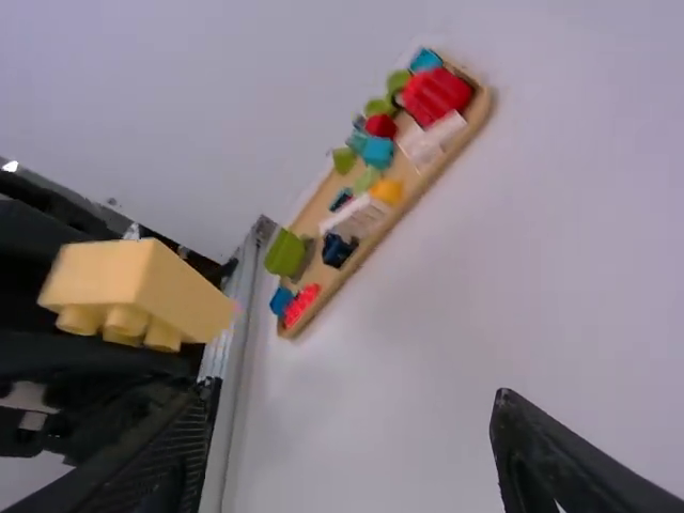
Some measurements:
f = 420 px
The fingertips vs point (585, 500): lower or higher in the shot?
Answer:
Higher.
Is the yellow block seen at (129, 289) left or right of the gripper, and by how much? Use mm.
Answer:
Left 56 mm.
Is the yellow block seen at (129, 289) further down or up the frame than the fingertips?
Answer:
Up.
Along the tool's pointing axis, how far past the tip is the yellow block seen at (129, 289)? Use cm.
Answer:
2.3 cm.
